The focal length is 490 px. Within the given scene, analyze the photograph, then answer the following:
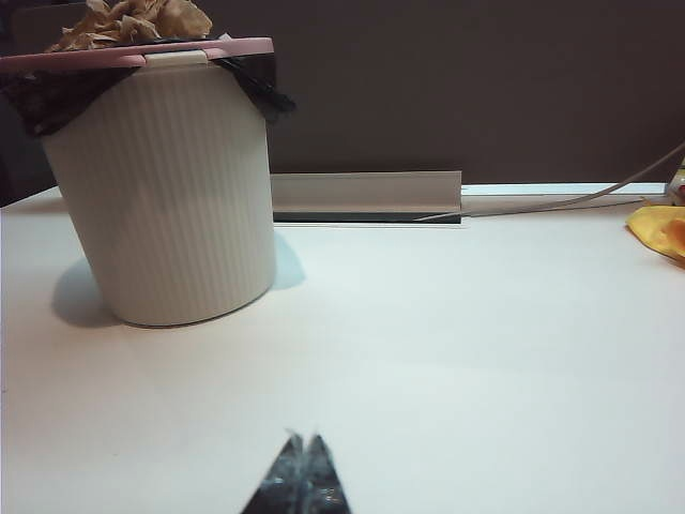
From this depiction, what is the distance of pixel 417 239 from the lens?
2.174ft

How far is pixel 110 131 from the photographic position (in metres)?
0.390

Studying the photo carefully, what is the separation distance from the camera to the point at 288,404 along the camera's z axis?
0.373 m

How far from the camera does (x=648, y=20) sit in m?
0.659

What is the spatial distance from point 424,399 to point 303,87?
577 mm

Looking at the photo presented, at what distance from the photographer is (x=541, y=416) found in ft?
1.123

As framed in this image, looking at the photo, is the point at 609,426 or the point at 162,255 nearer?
the point at 609,426

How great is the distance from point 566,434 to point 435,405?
8.9cm

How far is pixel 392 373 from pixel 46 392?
28.9 cm

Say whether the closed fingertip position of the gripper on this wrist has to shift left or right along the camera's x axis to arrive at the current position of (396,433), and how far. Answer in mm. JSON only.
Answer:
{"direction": "right", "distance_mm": 42}

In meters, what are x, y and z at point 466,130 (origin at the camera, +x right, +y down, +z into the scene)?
(0.184, -0.197, 0.766)

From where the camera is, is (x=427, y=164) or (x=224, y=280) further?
(x=427, y=164)

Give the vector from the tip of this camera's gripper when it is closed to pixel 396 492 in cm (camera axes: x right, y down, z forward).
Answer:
(3.8, 10.5, 19.8)

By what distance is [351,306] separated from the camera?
50.4 centimetres

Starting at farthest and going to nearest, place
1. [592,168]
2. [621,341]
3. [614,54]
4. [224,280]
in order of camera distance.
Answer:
[592,168]
[614,54]
[224,280]
[621,341]

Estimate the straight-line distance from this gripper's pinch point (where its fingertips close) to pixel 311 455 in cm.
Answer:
24.9

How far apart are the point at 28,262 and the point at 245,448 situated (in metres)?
0.533

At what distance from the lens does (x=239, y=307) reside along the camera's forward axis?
20.33 inches

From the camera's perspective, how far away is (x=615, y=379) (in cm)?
37.1

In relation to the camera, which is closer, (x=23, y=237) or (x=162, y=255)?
(x=162, y=255)

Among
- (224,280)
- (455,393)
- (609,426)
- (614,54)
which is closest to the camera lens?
(609,426)

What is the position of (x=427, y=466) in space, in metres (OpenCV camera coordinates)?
(0.050, 0.133, 0.309)

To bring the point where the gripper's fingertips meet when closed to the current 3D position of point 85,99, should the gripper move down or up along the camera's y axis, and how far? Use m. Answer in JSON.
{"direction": "up", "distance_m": 0.155}

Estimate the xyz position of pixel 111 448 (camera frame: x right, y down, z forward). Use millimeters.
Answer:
(-167, 136, 345)

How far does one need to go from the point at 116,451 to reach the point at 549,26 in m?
0.724

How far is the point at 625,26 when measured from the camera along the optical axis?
66.7cm

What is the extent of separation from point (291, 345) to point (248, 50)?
0.263m
